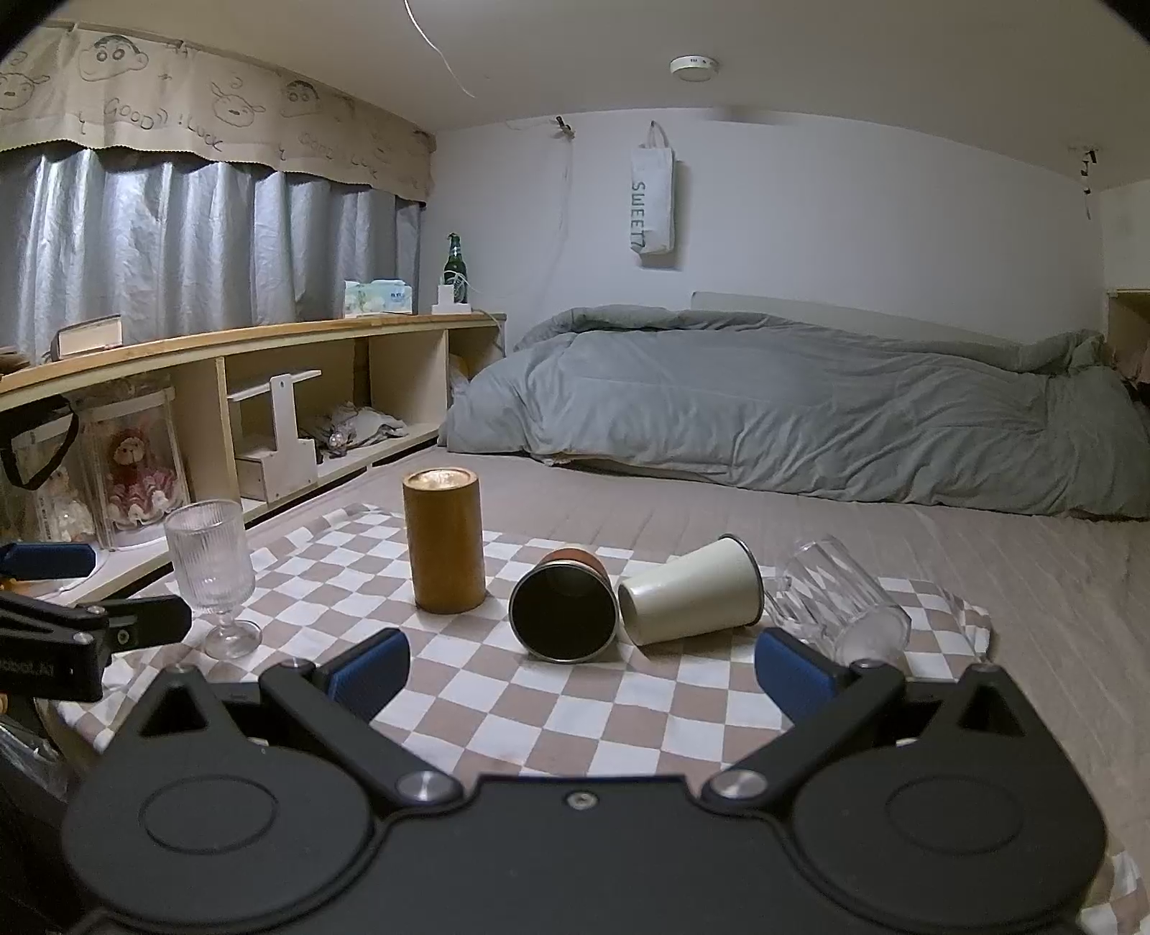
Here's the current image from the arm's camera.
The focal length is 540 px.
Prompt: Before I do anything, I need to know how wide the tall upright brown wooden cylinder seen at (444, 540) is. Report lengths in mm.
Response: The tall upright brown wooden cylinder seen at (444, 540): about 69 millimeters.

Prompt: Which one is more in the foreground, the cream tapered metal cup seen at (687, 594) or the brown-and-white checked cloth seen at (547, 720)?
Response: It's the brown-and-white checked cloth.

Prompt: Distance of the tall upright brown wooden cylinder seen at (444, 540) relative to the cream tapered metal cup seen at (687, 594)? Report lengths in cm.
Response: It comes to 21.3 centimeters.

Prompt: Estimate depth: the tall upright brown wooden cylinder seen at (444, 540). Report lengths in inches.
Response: Estimated at 18.1 inches.

